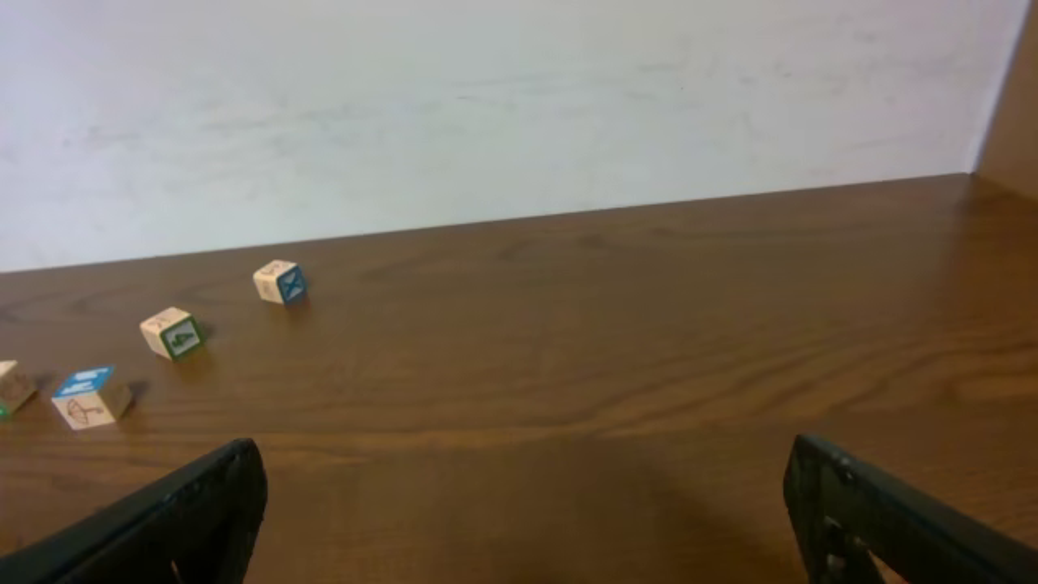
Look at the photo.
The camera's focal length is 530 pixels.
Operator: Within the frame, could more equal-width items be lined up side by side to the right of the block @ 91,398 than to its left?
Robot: Yes.
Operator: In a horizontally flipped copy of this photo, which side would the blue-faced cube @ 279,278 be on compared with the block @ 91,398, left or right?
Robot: Left.
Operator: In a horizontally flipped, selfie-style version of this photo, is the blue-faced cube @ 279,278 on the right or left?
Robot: Right.
